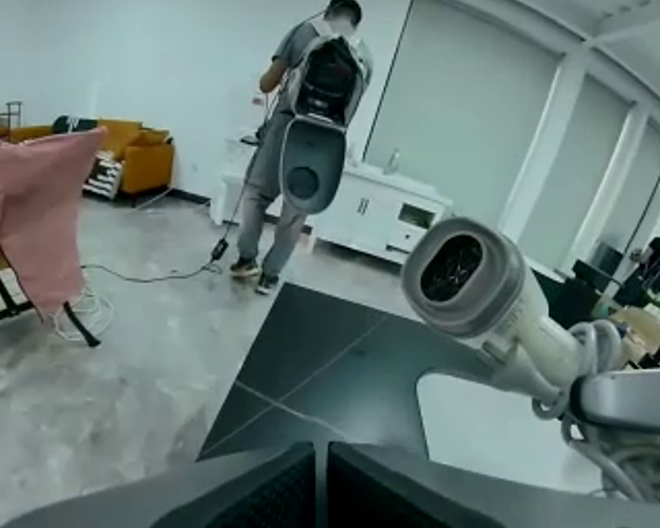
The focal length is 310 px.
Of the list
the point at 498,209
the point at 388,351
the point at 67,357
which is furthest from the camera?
the point at 498,209

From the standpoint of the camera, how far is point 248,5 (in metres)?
2.454

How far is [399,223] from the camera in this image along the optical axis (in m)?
2.559

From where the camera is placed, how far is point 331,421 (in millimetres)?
255

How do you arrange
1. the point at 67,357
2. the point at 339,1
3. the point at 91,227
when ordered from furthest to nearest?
the point at 91,227 > the point at 339,1 > the point at 67,357

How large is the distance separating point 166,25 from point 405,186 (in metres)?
2.846

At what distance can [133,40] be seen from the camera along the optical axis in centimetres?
255.0

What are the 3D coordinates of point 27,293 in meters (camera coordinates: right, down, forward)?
(-0.873, 0.070, 0.682)

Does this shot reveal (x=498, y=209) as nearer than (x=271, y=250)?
No

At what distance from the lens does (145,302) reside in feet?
4.789

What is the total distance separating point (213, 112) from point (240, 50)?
2.113 feet

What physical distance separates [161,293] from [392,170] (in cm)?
220.2

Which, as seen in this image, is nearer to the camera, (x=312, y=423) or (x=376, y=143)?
(x=312, y=423)

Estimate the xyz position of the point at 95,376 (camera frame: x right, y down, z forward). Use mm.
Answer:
(-900, 420, 976)

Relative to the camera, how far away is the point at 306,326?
37.4cm

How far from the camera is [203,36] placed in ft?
8.398

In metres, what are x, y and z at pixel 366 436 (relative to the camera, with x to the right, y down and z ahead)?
(0.033, 0.152, 0.251)

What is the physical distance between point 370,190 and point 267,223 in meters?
1.115

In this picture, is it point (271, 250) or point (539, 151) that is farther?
point (539, 151)

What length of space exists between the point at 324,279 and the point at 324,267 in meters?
0.232

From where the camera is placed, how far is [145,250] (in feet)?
6.229

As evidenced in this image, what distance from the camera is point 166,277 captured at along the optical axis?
5.605 ft

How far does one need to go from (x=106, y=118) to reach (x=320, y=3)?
2492mm
